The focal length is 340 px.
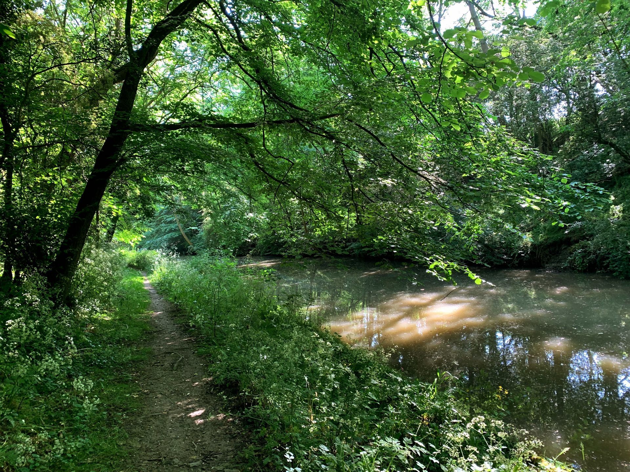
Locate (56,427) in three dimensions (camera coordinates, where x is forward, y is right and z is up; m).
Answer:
(2.87, -2.17, -1.61)

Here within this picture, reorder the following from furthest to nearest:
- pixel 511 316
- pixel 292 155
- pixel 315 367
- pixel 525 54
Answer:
pixel 525 54
pixel 511 316
pixel 292 155
pixel 315 367

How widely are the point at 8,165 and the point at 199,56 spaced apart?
5.30 meters

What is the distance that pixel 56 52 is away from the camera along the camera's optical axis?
467cm

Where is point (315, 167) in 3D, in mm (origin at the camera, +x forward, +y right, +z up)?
(4828, 2, 965)

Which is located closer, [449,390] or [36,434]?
[36,434]

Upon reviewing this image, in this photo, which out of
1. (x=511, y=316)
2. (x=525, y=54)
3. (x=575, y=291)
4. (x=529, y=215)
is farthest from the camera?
(x=525, y=54)

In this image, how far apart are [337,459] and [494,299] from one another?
451 inches

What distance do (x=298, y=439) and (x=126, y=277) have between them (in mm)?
13437

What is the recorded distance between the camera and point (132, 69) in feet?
15.1

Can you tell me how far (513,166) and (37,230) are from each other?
23.3 feet

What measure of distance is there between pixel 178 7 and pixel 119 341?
543cm

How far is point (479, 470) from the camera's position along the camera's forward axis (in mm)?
2748

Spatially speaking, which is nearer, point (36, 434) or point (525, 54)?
point (36, 434)

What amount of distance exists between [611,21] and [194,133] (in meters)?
11.5

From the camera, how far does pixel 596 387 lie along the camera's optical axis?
5918 millimetres

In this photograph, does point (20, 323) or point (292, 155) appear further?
point (292, 155)

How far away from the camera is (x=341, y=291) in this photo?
47.9ft

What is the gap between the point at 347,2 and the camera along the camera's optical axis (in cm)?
396

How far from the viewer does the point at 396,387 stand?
4781 millimetres

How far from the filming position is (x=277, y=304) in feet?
29.4

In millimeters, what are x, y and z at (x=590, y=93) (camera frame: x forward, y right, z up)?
(14828, 11936, 6178)

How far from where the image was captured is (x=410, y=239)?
4250 mm
